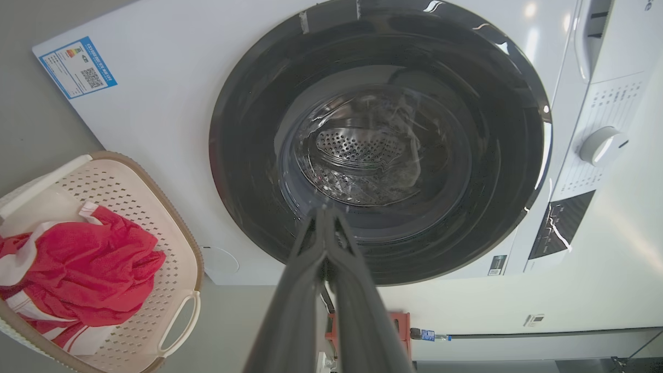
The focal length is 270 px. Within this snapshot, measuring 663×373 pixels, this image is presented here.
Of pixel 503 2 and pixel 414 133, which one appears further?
pixel 414 133

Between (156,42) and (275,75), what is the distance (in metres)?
0.167

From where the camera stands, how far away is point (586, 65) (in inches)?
13.82

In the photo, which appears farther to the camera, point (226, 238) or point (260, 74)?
point (226, 238)

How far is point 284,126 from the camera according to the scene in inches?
15.68

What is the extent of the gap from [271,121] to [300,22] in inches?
5.32

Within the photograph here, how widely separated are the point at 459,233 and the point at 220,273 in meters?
0.544

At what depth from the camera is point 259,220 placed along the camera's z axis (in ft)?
1.542

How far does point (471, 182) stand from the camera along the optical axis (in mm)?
438

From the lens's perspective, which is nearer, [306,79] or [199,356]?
[306,79]

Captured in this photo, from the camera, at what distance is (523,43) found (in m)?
0.322

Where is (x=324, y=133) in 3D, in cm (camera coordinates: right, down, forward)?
(-1.2, -8.5, 43.6)

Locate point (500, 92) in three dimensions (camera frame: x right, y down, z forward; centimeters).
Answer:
(21.4, -12.0, 34.3)

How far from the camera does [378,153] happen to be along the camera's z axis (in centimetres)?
46.1

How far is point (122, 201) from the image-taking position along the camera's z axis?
1.371 ft

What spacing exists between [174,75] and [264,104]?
13.3 centimetres

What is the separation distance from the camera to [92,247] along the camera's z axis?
0.374m

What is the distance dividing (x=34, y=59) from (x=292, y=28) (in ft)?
1.349

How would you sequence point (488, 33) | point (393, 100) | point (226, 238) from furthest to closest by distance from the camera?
point (226, 238) > point (393, 100) > point (488, 33)

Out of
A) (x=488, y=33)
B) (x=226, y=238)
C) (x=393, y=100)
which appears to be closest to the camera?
(x=488, y=33)

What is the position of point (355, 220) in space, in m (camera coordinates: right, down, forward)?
(0.046, 0.068, 0.533)

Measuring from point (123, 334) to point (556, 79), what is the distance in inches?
28.87

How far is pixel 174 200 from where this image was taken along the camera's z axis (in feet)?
1.637
